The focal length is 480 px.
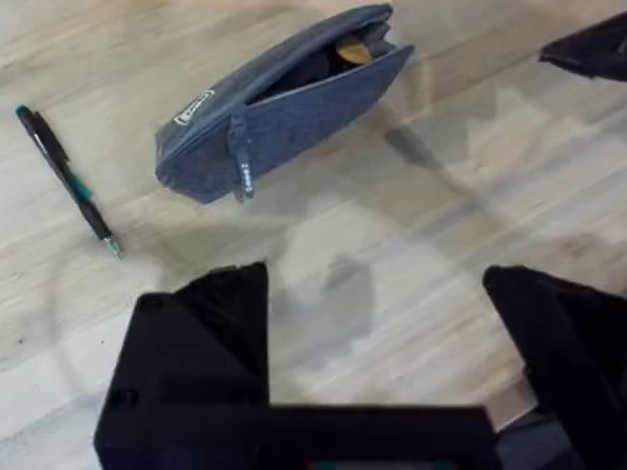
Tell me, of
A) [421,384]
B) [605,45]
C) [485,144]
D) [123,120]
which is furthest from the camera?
[485,144]

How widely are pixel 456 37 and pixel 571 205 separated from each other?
0.21 m

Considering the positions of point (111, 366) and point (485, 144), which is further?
point (485, 144)

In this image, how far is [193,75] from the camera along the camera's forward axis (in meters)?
0.42

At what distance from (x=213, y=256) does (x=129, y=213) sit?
0.266 ft

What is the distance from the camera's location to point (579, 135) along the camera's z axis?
0.53m

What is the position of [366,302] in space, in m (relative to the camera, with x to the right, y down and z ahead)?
(0.049, 0.063, 0.452)

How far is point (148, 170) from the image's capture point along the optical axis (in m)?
0.40

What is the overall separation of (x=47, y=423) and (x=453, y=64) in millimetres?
496

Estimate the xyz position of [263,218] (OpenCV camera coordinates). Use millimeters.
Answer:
(-46, -15, 429)

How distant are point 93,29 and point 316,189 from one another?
0.24m

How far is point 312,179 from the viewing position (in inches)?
17.47

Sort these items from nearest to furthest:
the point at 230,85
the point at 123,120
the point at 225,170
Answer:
1. the point at 230,85
2. the point at 225,170
3. the point at 123,120

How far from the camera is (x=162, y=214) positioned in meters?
0.41

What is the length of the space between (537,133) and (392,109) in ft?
0.52

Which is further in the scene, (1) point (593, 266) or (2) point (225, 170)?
(1) point (593, 266)

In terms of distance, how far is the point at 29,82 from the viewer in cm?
38.0

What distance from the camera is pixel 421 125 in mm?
476

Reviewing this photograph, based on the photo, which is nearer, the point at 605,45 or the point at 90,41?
the point at 605,45

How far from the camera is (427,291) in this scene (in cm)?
46.9

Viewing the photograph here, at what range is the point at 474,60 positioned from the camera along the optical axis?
1.625 ft

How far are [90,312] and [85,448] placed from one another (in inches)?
4.43

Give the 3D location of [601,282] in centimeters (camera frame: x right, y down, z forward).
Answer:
(29.6, 5.0, 52.2)
